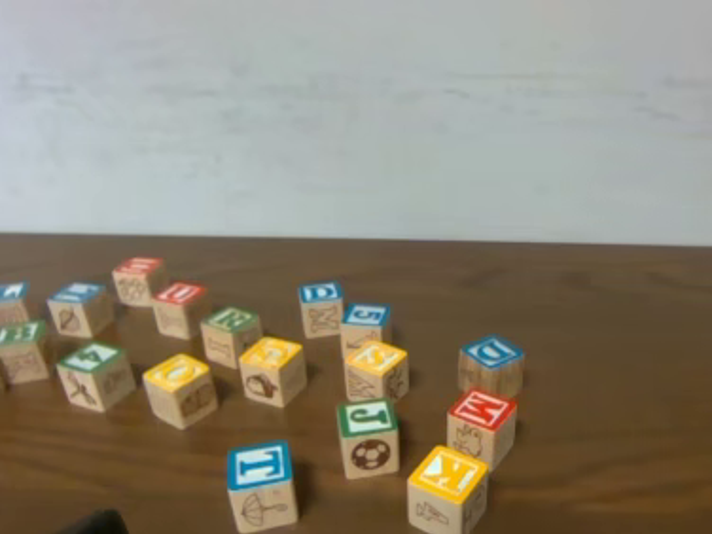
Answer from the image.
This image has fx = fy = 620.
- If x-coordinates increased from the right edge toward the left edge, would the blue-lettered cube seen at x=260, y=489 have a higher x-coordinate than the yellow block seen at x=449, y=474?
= yes
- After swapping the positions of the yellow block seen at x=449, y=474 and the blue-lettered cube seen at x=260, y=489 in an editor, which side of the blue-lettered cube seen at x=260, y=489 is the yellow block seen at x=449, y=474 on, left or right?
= left
